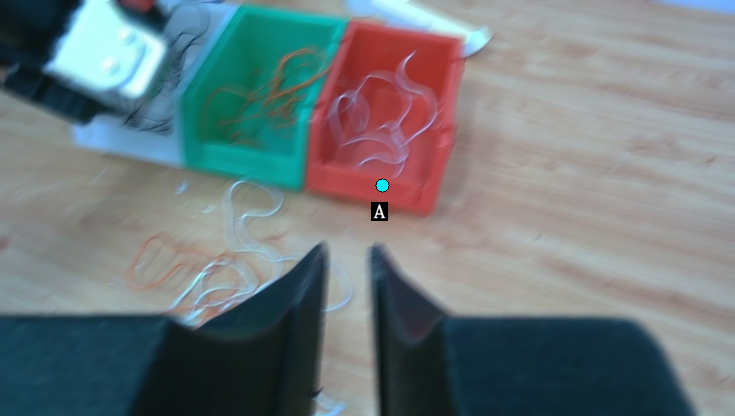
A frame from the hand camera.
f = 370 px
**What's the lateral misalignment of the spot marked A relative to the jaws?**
right by 21 millimeters

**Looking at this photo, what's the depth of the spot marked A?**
331 millimeters

